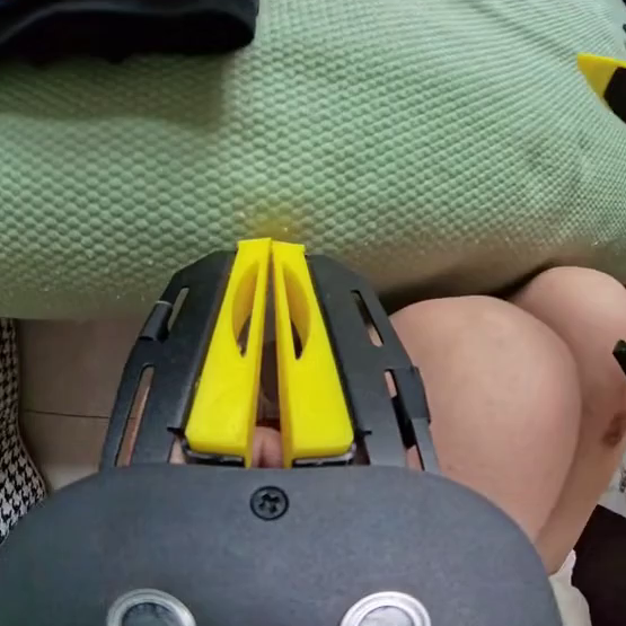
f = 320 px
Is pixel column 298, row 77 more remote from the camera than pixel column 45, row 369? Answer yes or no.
No.
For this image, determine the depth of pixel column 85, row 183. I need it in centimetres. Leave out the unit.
14.2
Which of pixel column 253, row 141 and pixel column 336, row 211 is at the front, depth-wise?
pixel column 253, row 141
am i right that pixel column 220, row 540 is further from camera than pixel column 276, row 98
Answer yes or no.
No.
